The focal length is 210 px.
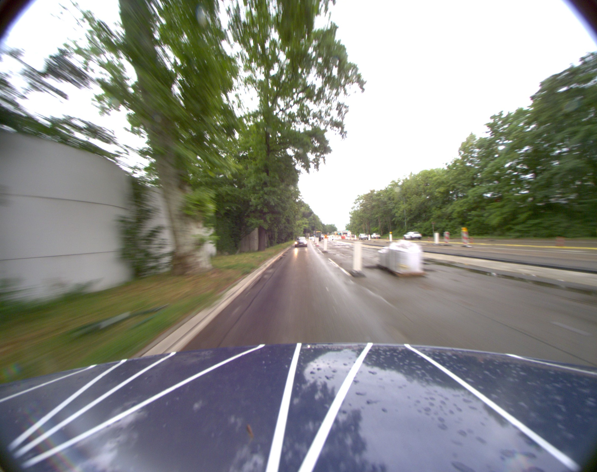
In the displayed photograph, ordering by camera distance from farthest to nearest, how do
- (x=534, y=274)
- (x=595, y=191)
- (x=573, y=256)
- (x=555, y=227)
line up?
(x=555, y=227)
(x=595, y=191)
(x=573, y=256)
(x=534, y=274)

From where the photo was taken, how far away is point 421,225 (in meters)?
47.4

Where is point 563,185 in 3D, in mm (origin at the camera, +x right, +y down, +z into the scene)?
(23681, -4740, 18807)

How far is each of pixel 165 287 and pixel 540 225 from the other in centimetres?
3295

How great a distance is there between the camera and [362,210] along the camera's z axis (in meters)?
67.7

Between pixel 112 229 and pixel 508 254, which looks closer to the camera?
pixel 112 229

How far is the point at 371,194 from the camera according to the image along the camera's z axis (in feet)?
214

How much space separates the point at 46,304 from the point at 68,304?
572 mm

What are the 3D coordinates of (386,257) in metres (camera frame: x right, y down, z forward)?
(3.60, 0.80, 8.70)

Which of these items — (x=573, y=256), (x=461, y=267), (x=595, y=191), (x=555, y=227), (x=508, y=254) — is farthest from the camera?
(x=555, y=227)

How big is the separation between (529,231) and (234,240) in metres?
31.6

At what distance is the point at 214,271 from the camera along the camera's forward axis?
808cm

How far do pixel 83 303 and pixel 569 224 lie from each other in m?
33.8

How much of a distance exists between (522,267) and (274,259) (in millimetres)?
11954

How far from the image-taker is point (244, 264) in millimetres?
11084

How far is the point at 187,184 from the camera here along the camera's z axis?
722 centimetres

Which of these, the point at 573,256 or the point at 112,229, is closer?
the point at 112,229

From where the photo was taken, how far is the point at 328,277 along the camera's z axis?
8503 mm

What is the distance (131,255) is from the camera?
24.0 feet

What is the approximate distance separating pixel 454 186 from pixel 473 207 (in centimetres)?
653

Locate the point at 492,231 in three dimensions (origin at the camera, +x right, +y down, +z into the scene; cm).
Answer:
(2539, -84, 2757)

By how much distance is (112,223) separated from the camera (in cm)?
691

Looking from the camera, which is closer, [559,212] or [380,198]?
[559,212]
